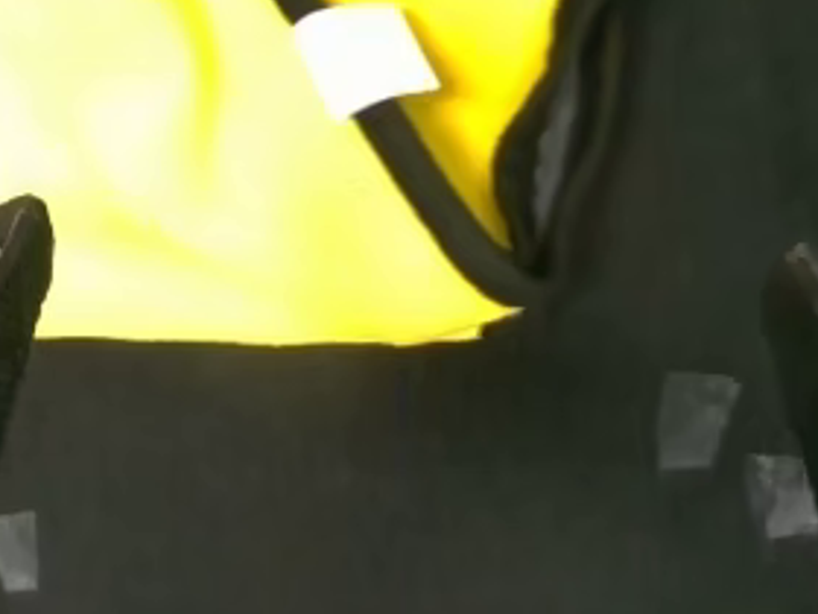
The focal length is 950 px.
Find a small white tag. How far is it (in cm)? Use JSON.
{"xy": [357, 45], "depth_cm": 20.0}
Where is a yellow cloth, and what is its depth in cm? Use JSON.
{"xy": [138, 112], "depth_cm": 19.9}
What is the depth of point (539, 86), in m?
0.21
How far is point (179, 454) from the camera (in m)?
0.27
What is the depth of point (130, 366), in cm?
26.8
